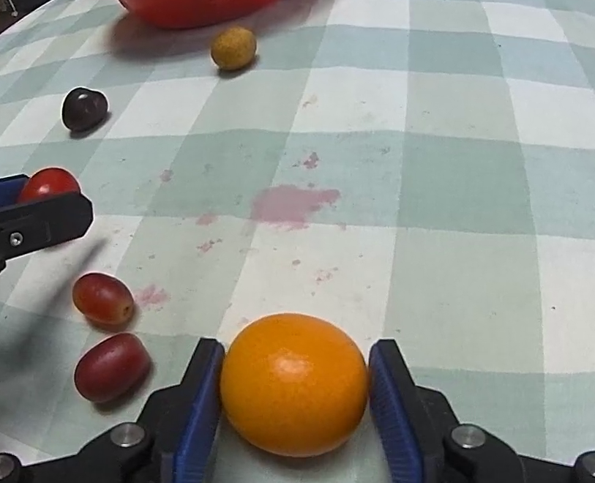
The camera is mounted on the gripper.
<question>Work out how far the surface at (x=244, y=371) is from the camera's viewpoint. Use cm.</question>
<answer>About 10.6 centimeters</answer>
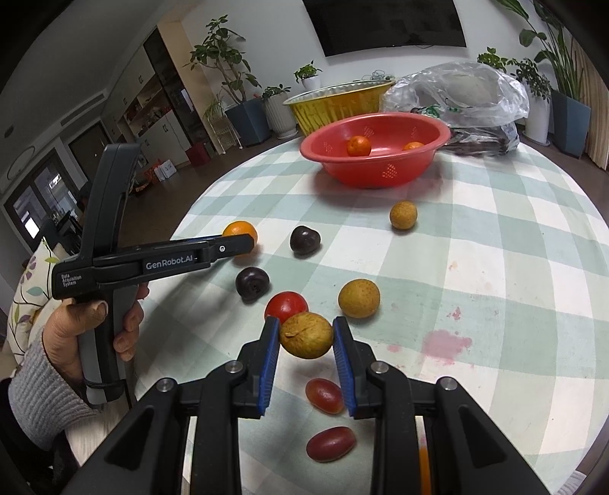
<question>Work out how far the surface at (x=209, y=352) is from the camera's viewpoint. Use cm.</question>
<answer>About 17.7 centimeters</answer>
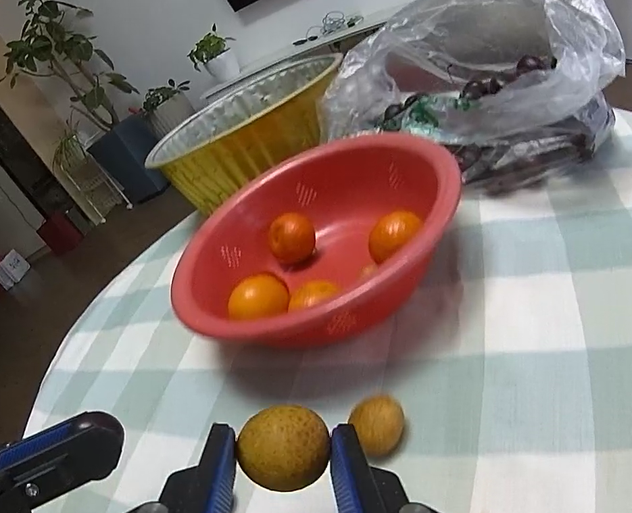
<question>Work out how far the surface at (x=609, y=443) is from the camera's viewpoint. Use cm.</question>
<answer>About 12.8 centimeters</answer>
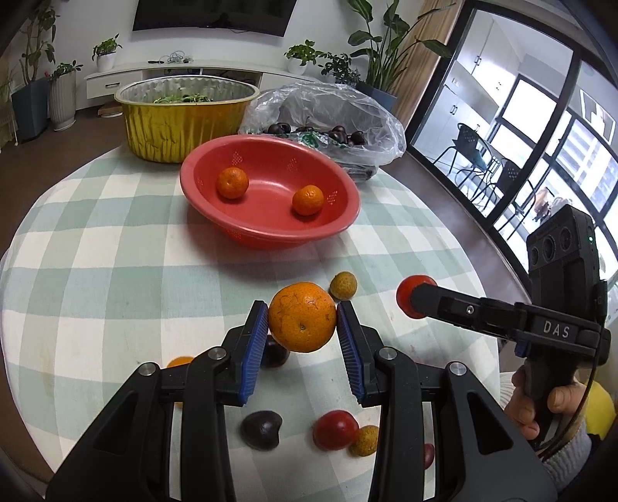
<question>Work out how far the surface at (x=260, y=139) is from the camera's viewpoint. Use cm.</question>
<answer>About 29.8 centimeters</answer>
